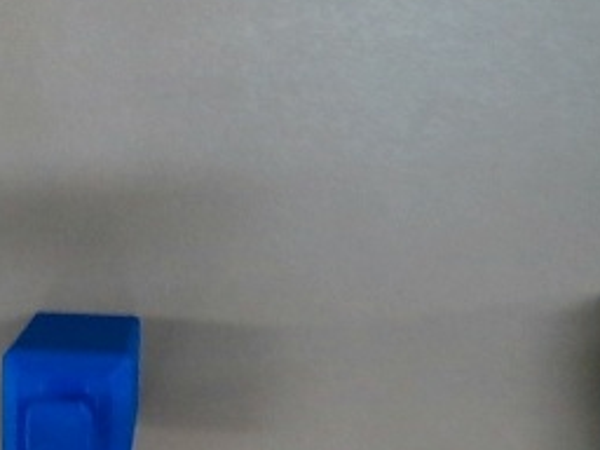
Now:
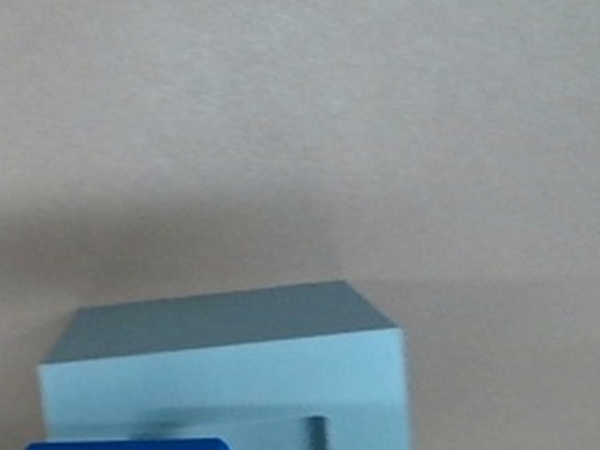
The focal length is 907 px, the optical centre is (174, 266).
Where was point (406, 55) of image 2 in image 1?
out of view
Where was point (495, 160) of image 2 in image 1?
out of view
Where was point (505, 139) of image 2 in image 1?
out of view
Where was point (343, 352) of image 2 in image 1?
out of view
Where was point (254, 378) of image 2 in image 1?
out of view
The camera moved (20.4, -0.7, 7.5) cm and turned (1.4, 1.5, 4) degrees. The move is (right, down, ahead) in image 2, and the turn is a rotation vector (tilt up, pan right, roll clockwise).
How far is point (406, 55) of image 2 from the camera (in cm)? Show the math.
In image 1: out of view, so can't triangulate
Depth ≈ 28.6 cm
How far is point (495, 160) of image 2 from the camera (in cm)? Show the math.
In image 1: out of view, so can't triangulate
Depth ≈ 29.1 cm
